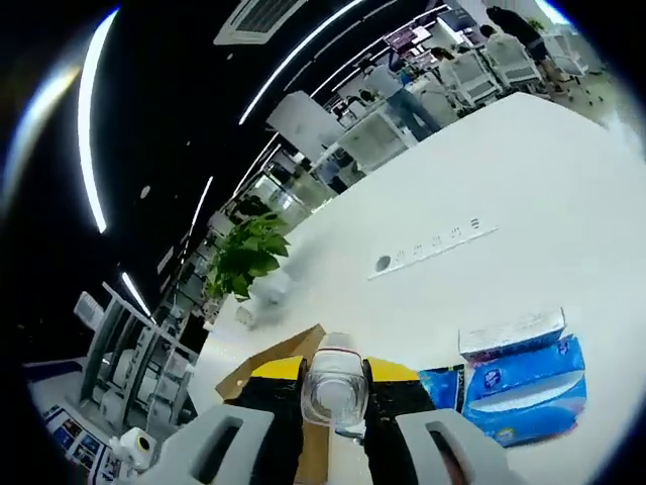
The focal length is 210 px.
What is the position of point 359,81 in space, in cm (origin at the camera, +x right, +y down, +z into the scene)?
(68.2, -482.1, 422.8)

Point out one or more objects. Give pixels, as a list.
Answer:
- clear bottle (334, 382)

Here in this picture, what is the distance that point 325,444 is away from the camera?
246mm

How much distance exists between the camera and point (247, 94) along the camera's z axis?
2.735 metres

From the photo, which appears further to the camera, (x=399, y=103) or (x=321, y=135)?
(x=321, y=135)

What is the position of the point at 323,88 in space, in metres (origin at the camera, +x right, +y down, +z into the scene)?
(-0.301, -4.699, 4.444)

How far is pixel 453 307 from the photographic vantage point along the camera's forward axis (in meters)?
0.270

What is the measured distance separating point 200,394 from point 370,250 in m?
1.151

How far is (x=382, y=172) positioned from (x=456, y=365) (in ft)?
2.588

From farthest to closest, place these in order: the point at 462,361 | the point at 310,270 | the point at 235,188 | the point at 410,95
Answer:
the point at 235,188 > the point at 410,95 > the point at 310,270 > the point at 462,361

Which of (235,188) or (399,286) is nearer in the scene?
(399,286)

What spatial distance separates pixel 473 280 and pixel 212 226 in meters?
6.410

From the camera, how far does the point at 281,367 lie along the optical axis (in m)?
0.090

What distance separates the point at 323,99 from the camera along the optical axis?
15.116ft

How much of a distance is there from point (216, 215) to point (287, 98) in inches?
147.28

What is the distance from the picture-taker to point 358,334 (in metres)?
0.377

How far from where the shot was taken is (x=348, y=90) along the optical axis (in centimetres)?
442.1

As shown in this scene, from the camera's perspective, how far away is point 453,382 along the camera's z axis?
0.584ft
